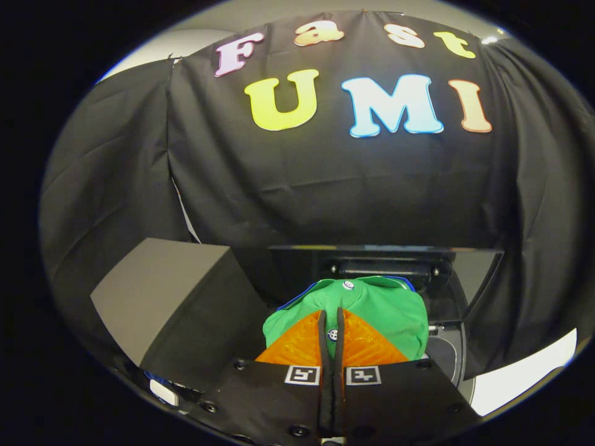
The segment joining the grey box @ 171,297 and the washing machine lid @ 467,279 has a length of forty-nine centimetres.
Seen from the camera, the washing machine lid @ 467,279 lies at a depth of twenty-three centimetres.
From the lens, the grey box @ 171,297 is about twenty-six centimetres away.
From the lens, point 215,205 is about ninety-seven centimetres away.
distance from point 281,185 to point 461,140 is roughly eighty centimetres
The actual distance between point 215,205 and point 332,199 is close to fifty-eight centimetres.
The distance between the camera and point 369,342 comes out to nine centimetres.
Of point 218,135 and point 461,140, the one nearer the lens is point 461,140.
